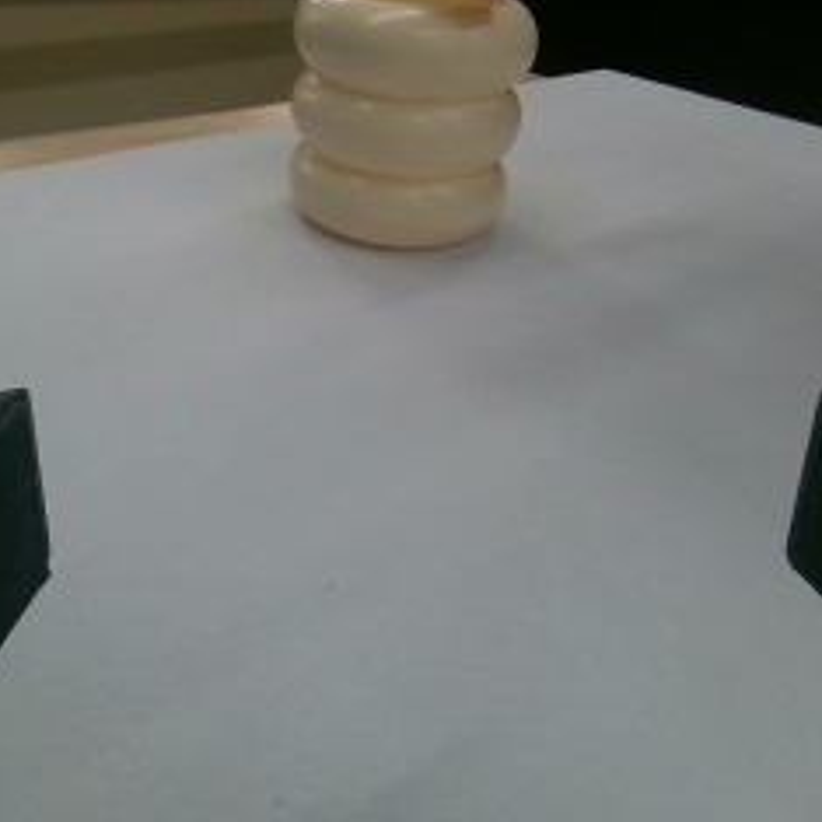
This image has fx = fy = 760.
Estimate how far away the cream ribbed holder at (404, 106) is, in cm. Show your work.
Real size ≈ 10.0 cm
Edge pixels: (291, 108), (520, 128)
Size in pixels = √((520 − 291)² + (128 − 108)²) = 230 px
Distance from the camera = focal length × real size ÷ size in pixels = 760 × 10.0 ÷ 230 = 33.0 cm
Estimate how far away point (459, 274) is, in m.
0.327
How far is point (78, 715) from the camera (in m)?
0.153
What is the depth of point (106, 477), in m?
0.211
